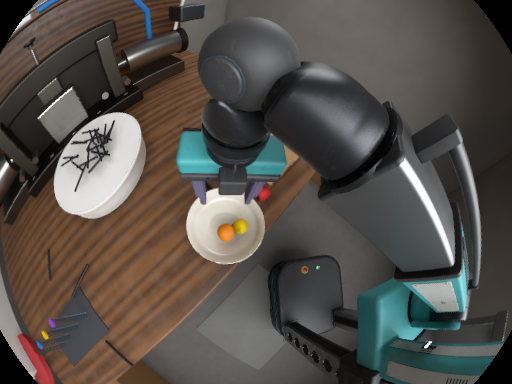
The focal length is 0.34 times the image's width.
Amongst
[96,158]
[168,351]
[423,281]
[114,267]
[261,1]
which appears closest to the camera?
[423,281]

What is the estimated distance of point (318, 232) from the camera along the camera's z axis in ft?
4.63

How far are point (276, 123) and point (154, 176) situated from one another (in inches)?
22.76

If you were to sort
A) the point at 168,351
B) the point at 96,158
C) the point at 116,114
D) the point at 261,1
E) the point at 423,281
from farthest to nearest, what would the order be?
the point at 261,1 → the point at 168,351 → the point at 116,114 → the point at 96,158 → the point at 423,281

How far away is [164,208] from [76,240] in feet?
1.32

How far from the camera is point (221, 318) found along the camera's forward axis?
100.0 cm

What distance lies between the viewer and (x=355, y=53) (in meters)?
1.17

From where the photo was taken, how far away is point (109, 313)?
1.051 feet

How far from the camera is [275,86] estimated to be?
8.7 cm

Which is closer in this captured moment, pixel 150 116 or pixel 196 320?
pixel 150 116

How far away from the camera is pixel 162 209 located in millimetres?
504

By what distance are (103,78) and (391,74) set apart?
221.9 centimetres

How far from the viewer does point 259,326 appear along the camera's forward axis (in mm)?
1016

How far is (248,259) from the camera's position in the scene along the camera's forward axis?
1.23 m

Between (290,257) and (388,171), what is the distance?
4.370ft

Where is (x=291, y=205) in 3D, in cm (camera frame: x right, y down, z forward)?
(30.2, 11.5, 146.9)

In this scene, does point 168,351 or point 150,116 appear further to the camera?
point 168,351

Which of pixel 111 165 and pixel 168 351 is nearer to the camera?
pixel 111 165

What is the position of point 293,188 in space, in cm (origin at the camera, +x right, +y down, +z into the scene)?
(13.5, -1.3, 62.3)

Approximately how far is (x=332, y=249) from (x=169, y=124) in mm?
1488

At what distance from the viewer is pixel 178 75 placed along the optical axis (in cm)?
80.4

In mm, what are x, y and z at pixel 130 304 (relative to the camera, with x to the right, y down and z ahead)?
(-383, 343, 358)

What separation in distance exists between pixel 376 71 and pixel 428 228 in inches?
77.11
